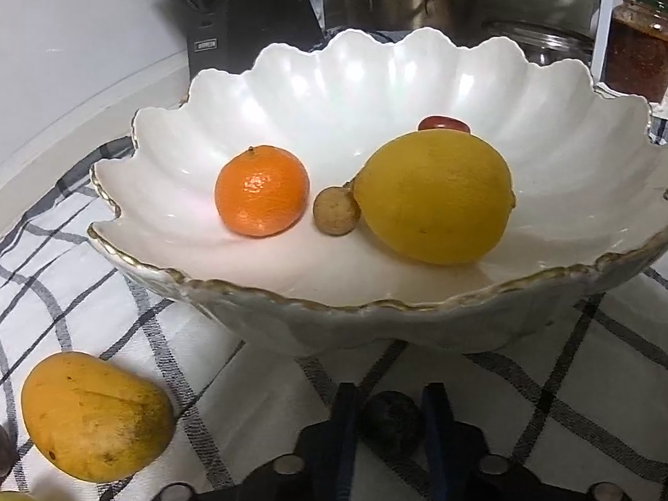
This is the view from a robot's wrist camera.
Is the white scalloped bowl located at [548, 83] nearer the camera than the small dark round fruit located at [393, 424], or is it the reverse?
the small dark round fruit

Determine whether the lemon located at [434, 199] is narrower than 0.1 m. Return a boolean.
true

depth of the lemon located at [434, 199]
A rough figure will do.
0.13 m

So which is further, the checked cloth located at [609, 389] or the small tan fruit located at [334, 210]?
the small tan fruit

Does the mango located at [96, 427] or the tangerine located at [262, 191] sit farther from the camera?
the tangerine

